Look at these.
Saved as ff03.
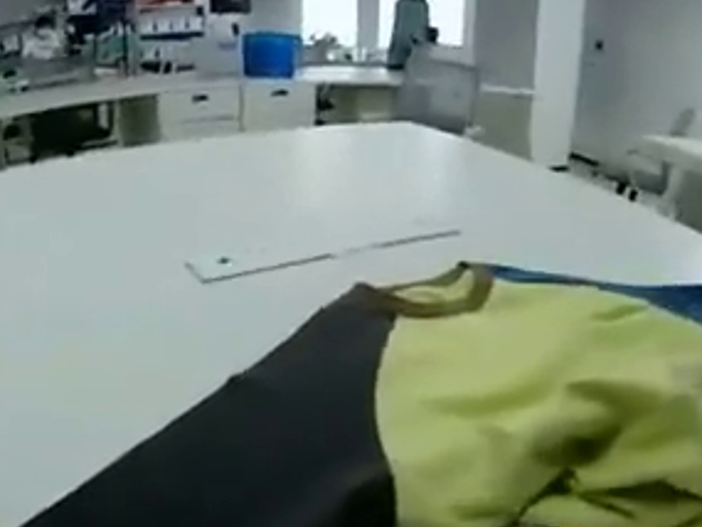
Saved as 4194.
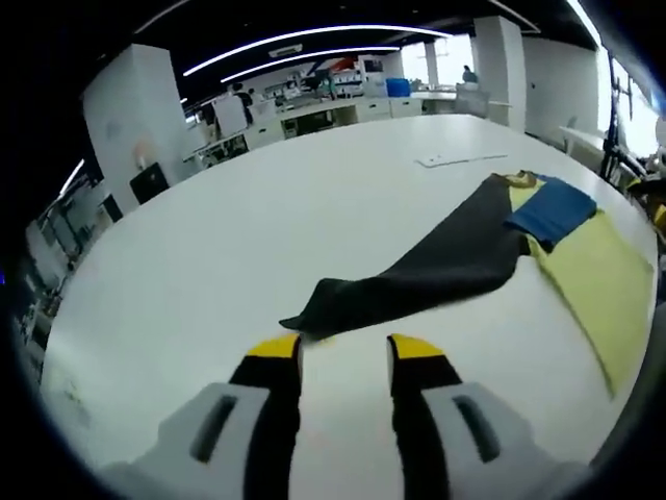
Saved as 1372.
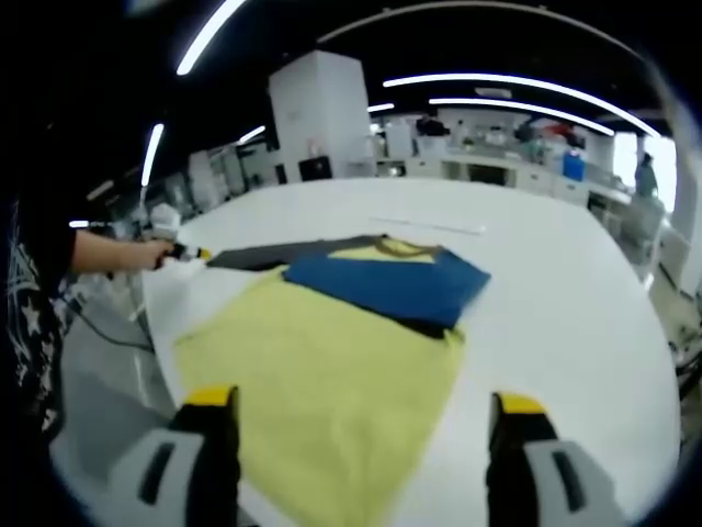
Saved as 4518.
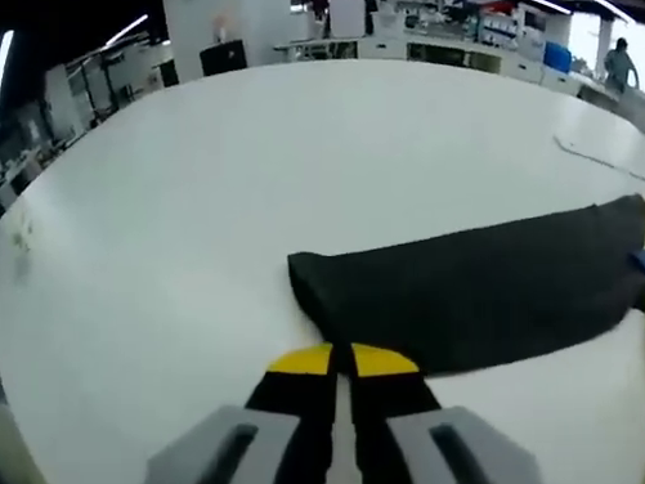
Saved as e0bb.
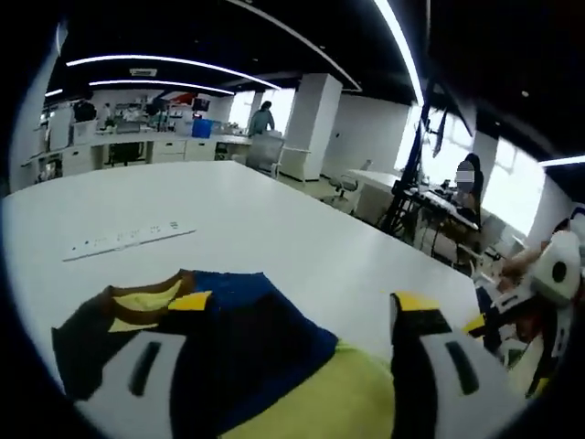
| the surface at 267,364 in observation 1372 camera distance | 23.9cm |
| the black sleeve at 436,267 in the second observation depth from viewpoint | 22.4cm |
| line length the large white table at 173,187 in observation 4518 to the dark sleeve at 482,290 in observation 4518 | 33.5cm |
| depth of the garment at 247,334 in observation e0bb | 17.1cm |
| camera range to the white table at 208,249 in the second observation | 33.1cm |
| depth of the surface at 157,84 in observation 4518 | 335.5cm |
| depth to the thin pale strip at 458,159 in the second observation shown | 44.3cm |
